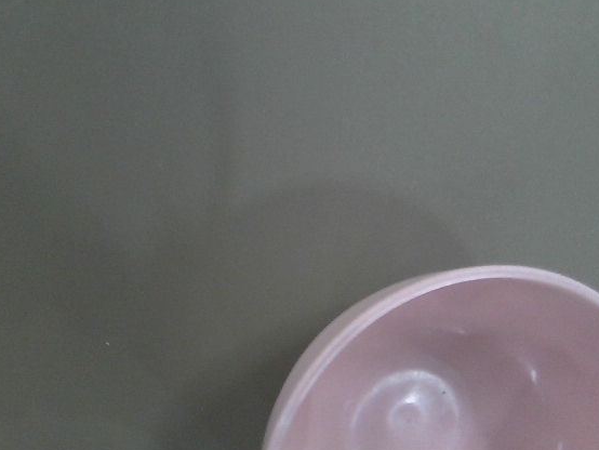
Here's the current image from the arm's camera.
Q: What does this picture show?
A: A rounded, open container with shiny inner walls is partly in view at the lower right, with soft shadows beside it.
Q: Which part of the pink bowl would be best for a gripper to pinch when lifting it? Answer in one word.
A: Rim
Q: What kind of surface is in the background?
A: It is a plain, smooth grey surface.
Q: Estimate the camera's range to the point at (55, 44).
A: ~16.6 cm.
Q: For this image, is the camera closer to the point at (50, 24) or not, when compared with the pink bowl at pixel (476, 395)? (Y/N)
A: Y.
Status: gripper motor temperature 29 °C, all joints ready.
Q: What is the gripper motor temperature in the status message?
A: The gripper motor temperature is 29 °C.
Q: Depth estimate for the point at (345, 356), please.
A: ~18.4 cm.
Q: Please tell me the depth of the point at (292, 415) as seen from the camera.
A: ~18.0 cm.
